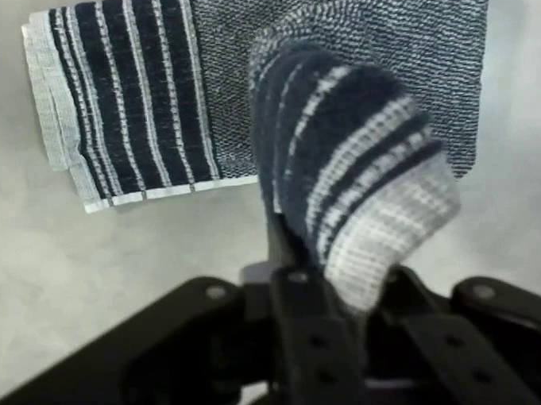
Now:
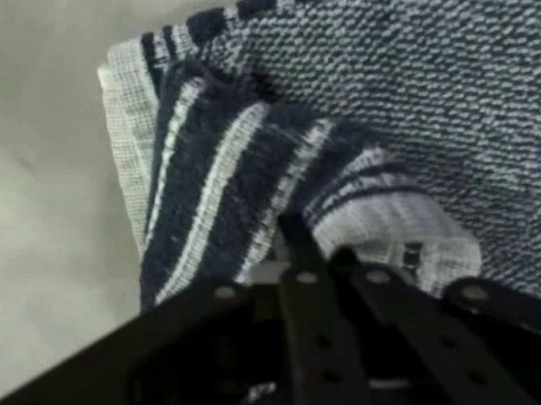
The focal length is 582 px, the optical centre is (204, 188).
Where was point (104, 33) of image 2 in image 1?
[28, 5]
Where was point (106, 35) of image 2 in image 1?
[29, 6]
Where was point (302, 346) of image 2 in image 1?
on the gripper
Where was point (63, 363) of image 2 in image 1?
on the gripper
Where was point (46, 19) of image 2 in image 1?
out of view
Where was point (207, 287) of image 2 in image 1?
on the gripper
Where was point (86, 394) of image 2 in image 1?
on the gripper
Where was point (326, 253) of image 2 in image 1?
on the gripper
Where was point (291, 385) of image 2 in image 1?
on the gripper
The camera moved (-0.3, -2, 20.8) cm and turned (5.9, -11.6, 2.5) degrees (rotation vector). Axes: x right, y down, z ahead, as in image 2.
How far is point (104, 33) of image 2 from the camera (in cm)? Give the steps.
Same point in image 1: (28, 5)
Lens distortion: small
Without the rotation = (28, 5) rotated by (-5.9, 11.6, -2.5) degrees = (148, 80)
Disparity in y = 80 - 33 = 47 px
Pixels from centre = 80 - 188 = -108 px
Depth = (focal length · move down - pixels from centre · move ahead) / disparity = (582 · (-2) - (-108) · 20.8) / 47 = (-1164 - (-2246.4)) / 47 = 1082.4 / 47 = 23.0 cm
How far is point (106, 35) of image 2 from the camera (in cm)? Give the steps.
Same point in image 1: (29, 6)
Lens distortion: small
Without the rotation = (29, 6) rotated by (-5.9, 11.6, -2.5) degrees = (149, 81)
Disparity in y = 81 - 35 = 46 px
Pixels from centre = 81 - 188 = -107 px
Depth = (focal length · move down - pixels from centre · move ahead) / disparity = (582 · (-2) - (-107) · 20.8) / 46 = (-1164 - (-2225.6)) / 46 = 1061.6 / 46 = 23.1 cm
